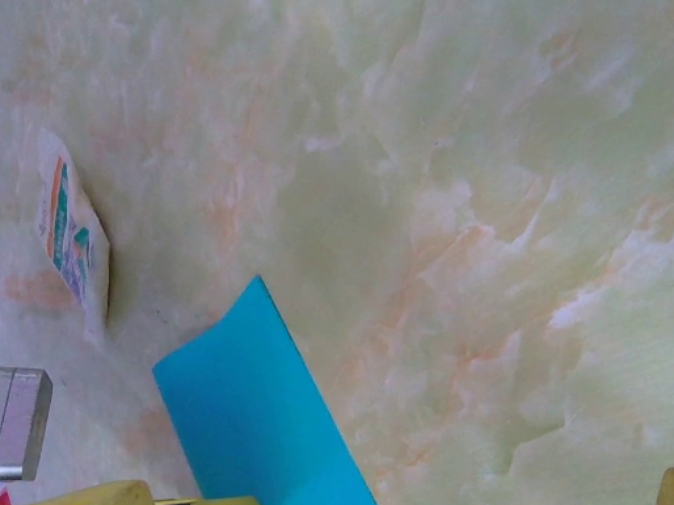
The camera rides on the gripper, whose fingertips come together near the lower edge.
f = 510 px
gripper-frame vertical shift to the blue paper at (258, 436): 8.5 cm down.
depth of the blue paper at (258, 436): 23.8 cm.
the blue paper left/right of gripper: Left.
